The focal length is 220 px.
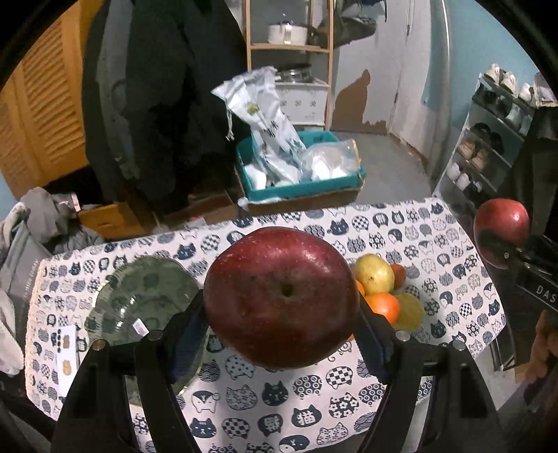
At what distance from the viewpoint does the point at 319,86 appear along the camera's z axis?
60.2cm

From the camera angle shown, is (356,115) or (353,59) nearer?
(353,59)

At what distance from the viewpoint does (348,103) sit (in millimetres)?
1402

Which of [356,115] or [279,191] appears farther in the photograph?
[356,115]

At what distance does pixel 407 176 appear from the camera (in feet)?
4.052

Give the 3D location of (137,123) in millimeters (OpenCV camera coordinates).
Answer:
(-332, -265, 379)

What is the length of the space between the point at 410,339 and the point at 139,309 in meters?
0.393

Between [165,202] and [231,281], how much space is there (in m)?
0.830

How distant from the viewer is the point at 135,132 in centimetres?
39.5

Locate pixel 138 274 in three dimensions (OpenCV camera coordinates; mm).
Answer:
(-250, 71, 323)

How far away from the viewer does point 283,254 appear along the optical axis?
0.279 feet

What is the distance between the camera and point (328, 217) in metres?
0.421

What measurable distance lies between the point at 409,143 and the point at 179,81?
1809 mm

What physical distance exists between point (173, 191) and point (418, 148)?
1814 mm

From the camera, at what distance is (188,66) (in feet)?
1.237

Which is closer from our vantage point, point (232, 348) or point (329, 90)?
point (232, 348)

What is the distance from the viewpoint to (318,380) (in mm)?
245

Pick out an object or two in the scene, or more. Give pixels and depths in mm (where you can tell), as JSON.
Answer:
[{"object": "dark red apple", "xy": [280, 296], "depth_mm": 77}, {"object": "small card", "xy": [66, 352]}, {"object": "green glass bowl", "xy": [139, 299]}, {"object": "teal crate", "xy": [299, 190], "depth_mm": 542}, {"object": "shoe rack", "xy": [488, 139]}, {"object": "cat-print cloth", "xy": [279, 400], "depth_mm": 218}]
